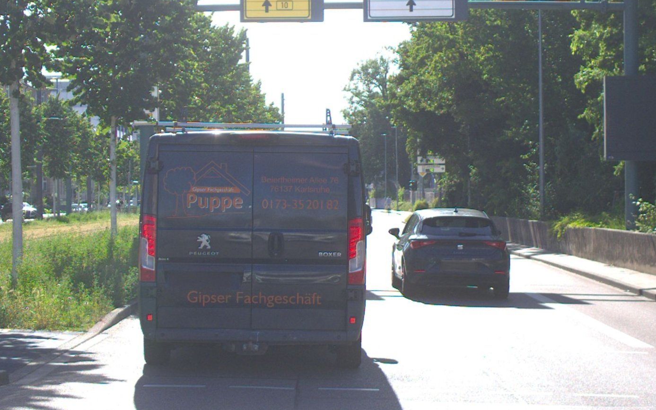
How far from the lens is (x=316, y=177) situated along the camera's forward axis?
1383 cm

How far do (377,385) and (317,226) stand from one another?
144 centimetres

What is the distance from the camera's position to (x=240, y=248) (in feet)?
45.2

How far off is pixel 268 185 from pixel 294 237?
491mm

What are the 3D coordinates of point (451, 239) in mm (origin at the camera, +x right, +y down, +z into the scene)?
(1943, 534, 25474)

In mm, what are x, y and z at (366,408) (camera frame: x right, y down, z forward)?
(290, 1529, 12253)

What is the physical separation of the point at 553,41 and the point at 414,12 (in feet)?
60.1

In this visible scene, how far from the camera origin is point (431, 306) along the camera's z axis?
2410 centimetres

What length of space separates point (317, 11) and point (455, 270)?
41.2 feet

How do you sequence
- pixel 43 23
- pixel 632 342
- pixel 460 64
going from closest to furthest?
1. pixel 632 342
2. pixel 43 23
3. pixel 460 64

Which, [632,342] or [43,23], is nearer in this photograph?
[632,342]

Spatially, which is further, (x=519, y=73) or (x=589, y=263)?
(x=519, y=73)

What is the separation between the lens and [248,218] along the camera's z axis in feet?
45.5

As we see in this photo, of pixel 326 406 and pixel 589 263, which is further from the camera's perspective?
pixel 589 263

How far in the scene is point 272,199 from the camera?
13.8 meters

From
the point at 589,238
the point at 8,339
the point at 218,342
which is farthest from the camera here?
the point at 589,238

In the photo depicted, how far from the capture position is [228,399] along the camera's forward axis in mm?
12777

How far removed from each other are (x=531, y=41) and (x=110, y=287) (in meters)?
34.3

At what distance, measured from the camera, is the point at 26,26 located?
68.6 ft

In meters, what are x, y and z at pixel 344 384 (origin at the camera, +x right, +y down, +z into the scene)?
(0.14, 1.52, 13.83)

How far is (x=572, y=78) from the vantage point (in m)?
55.0

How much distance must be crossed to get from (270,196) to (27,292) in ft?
21.2

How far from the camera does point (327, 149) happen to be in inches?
545
